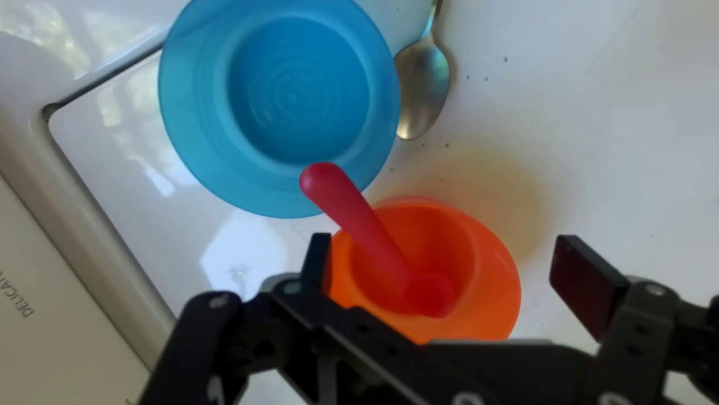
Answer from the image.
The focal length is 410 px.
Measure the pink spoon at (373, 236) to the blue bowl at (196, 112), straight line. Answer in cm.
11.8

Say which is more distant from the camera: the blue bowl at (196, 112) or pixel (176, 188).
pixel (176, 188)

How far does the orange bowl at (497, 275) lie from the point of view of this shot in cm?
24.1

